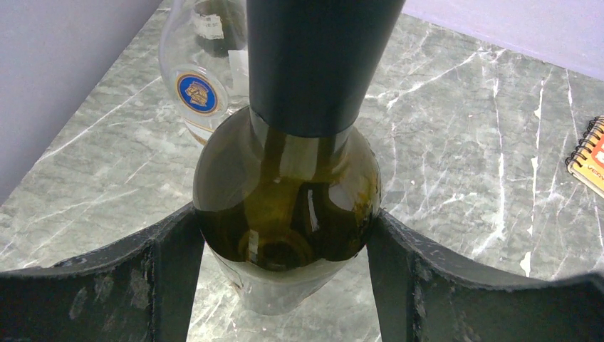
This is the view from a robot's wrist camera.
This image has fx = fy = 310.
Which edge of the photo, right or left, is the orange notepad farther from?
left
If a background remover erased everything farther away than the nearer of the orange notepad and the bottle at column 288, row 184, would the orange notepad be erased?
yes
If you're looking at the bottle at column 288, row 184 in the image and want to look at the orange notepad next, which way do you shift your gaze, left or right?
right
